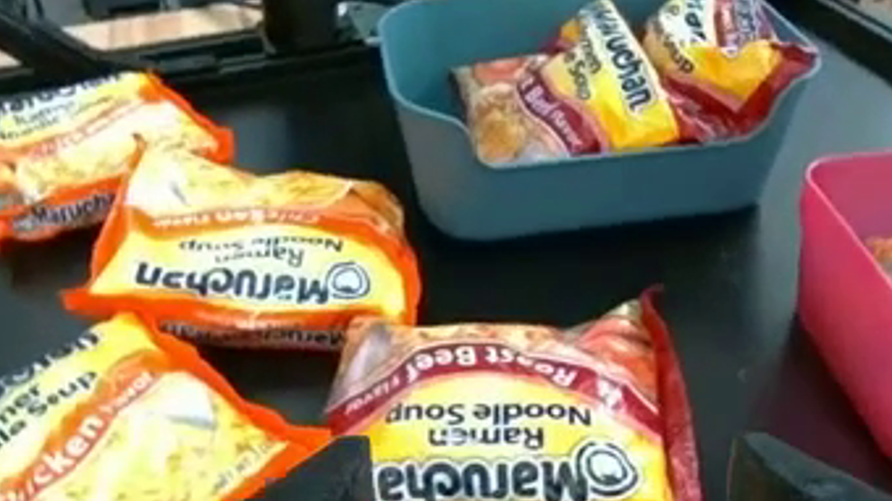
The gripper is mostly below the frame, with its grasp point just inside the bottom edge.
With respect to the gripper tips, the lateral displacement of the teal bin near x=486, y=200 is 1.6 centimetres to the left.
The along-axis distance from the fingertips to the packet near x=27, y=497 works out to 13.8 centimetres.
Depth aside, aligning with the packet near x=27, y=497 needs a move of 15.8 centimetres to the left and 8.5 centimetres down.
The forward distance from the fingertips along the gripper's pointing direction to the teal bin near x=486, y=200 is 29.7 centimetres.
